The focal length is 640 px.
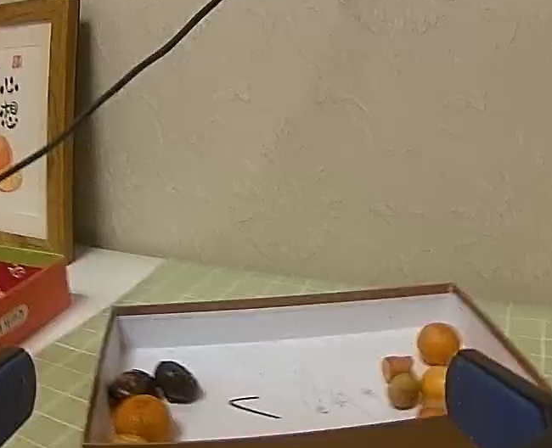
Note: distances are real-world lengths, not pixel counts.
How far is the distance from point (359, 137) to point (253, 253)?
19.5 centimetres

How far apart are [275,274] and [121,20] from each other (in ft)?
1.189

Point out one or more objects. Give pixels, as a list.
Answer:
- black cable [176,42]

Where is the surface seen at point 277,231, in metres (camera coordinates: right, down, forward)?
(0.001, 0.008, 0.743)

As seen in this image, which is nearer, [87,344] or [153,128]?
[87,344]

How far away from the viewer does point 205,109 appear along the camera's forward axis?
2.398 feet

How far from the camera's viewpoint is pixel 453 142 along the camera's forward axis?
2.094 ft

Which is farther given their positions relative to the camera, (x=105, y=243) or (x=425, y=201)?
(x=105, y=243)

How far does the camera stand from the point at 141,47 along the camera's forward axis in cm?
73.9

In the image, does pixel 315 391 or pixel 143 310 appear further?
pixel 143 310

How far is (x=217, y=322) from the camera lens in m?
0.570

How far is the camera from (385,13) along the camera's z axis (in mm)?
624

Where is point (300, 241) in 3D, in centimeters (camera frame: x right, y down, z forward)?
(2.8, 2.0, 73.5)

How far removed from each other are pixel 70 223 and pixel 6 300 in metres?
0.230

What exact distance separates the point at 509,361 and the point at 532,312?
0.164 m

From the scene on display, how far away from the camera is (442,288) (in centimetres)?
59.1

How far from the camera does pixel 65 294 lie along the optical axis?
2.111ft

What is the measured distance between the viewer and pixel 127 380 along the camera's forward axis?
0.470 meters
